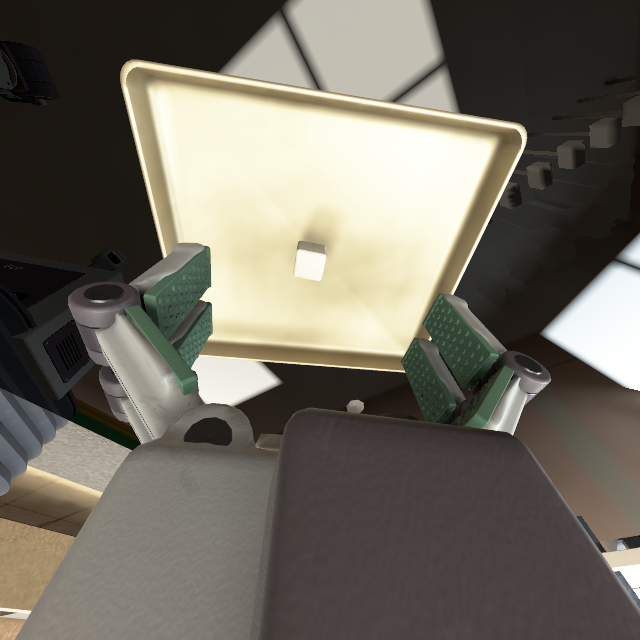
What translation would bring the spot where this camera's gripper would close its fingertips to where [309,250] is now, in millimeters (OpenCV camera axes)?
(-7, -41, 29)

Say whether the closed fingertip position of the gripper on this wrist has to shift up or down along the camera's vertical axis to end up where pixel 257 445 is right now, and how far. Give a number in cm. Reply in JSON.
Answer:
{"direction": "down", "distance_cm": 2.9}

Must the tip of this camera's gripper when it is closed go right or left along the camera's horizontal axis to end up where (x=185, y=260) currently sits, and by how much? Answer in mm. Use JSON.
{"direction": "left", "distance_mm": 52}

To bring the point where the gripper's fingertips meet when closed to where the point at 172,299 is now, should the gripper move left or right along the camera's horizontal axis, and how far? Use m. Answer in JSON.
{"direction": "left", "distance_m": 0.051}

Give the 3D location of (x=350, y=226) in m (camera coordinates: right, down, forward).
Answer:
(0.021, -0.064, 0.173)

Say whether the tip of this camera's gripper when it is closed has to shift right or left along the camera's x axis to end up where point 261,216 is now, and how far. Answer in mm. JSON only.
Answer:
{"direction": "left", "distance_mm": 39}

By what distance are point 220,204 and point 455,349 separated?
16.0cm

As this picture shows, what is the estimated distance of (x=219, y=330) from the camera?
0.733ft

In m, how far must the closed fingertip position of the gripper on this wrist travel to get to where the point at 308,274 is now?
0.046

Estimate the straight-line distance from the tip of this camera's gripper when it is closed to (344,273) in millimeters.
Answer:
68

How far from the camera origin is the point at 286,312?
0.213 m

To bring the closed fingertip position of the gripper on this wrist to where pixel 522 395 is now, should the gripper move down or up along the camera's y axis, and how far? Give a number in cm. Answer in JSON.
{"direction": "down", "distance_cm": 2.9}

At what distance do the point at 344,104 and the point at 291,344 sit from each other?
0.172 m

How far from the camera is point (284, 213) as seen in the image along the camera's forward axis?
168mm

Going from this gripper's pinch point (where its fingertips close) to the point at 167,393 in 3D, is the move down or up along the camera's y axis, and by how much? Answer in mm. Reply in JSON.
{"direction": "down", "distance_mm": 20}

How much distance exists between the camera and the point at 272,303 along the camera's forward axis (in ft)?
0.683

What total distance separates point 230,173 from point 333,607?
18.3 centimetres

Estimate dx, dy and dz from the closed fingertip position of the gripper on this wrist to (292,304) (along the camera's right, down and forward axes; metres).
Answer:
(-0.023, -0.009, 0.073)

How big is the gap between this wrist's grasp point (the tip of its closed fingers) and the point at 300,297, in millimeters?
72

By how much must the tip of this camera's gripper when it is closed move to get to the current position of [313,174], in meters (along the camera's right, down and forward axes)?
(-0.004, -0.085, 0.019)
